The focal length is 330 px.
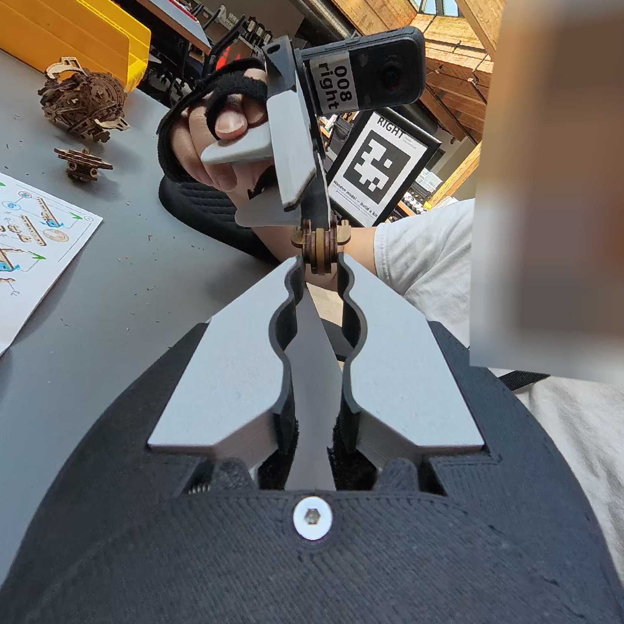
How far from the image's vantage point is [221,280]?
0.337 meters

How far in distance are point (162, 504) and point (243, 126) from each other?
0.545 ft

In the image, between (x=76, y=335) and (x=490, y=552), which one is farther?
(x=76, y=335)

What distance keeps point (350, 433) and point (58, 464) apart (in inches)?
5.94

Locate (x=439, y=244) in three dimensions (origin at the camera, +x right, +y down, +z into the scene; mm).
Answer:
(170, -92, 427)

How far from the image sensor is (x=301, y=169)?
0.138m

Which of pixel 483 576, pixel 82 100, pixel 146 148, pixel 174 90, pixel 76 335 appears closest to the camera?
pixel 483 576

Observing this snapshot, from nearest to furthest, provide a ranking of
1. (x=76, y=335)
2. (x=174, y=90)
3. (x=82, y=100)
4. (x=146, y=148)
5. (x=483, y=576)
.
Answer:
(x=483, y=576) < (x=76, y=335) < (x=82, y=100) < (x=146, y=148) < (x=174, y=90)

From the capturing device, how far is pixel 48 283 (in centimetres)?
20.8

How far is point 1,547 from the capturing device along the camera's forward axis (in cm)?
13.1

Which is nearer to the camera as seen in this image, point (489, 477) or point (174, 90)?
point (489, 477)

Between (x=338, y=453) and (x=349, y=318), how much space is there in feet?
0.624

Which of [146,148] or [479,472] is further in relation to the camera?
[146,148]

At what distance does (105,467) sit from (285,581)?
0.129ft

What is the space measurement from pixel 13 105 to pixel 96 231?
192 millimetres

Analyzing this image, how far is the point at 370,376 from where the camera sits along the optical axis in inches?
3.11

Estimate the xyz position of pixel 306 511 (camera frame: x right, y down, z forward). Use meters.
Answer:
(-0.001, 0.031, 0.055)

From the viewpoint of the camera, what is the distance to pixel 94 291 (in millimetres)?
234

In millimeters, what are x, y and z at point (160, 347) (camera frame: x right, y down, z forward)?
(-105, 23, 236)

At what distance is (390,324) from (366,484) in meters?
0.188

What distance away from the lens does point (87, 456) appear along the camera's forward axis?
66 mm

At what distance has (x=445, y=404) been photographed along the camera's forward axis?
0.072 metres

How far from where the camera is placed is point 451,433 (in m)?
0.067
